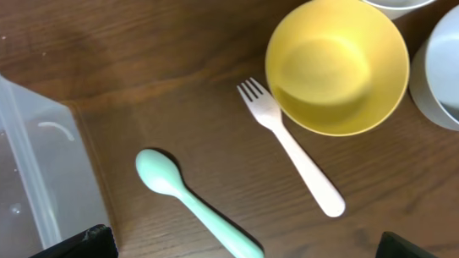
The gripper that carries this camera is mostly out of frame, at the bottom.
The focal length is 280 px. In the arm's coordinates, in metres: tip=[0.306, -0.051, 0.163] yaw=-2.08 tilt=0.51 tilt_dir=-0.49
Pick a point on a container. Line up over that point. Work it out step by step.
Container: pixel (38, 202)
Spot straight below the gripper: (244, 202)
Offset right in the image ≈ -0.133 m
Offset up in the image ≈ 0.007 m
Image right, in the arm's axes = (cos(yaw), sin(yaw)) = (cos(-2.08), sin(-2.08)) = (-0.487, -0.873)
Image up, in the arm's axes = (-sin(yaw), cos(yaw)) = (0.873, -0.487)
Move = offset right × image right + offset up × image up = -0.133 × (-0.487, -0.873) + 0.007 × (0.873, -0.487) = (0.071, 0.113) m
Goal = tip + move = (0.306, -0.051) + (0.071, 0.113) = (0.377, 0.062) m
Distance to move = √(0.071² + 0.113²) = 0.133 m
Lined up to begin with (within 0.02 m)? 0.133 ≥ 0.02, so no
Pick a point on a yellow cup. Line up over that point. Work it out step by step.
Yellow cup: pixel (337, 63)
Spot straight below the gripper: (244, 202)
Offset right in the image ≈ 0.092 m
Offset up in the image ≈ 0.136 m
Image right, in the arm's axes = (cos(yaw), sin(yaw)) = (cos(-2.08), sin(-2.08)) = (-0.487, -0.873)
Image up, in the arm's axes = (-sin(yaw), cos(yaw)) = (0.873, -0.487)
Move = offset right × image right + offset up × image up = 0.092 × (-0.487, -0.873) + 0.136 × (0.873, -0.487) = (0.074, -0.147) m
Goal = tip + move = (0.306, -0.051) + (0.074, -0.147) = (0.380, -0.198) m
Distance to move = √(0.074² + (-0.147)²) = 0.165 m
Lined up to begin with (within 0.02 m)? 0.165 ≥ 0.02, so no
